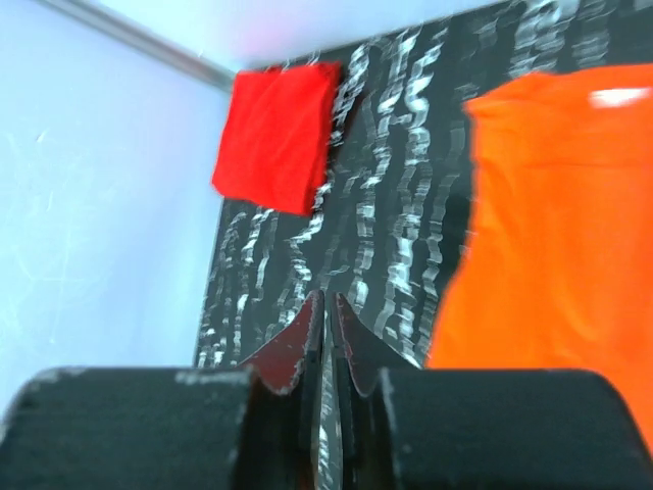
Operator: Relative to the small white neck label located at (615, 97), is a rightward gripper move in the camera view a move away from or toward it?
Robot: toward
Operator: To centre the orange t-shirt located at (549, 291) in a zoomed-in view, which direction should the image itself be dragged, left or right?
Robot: left
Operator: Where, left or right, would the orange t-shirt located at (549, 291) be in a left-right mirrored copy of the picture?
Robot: left
